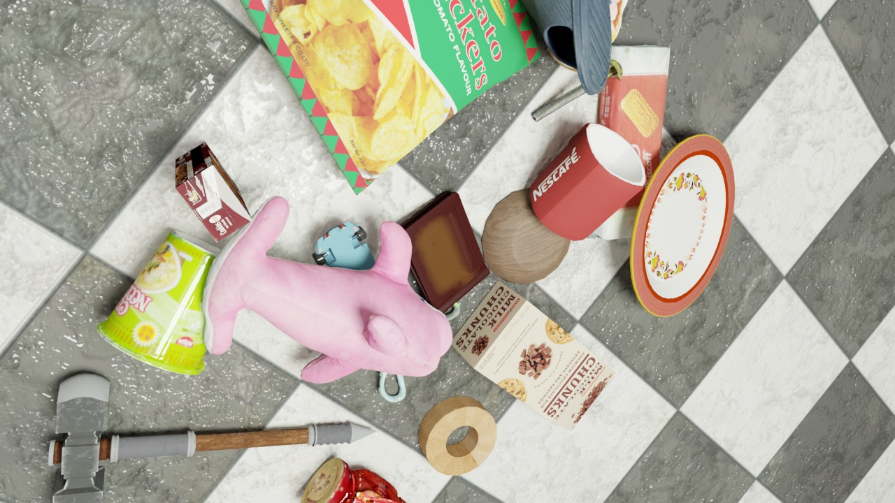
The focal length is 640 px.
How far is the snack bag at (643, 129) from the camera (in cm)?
75.1
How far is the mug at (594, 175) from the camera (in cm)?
70.3
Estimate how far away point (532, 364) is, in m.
0.741
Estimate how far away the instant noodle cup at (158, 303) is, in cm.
58.7
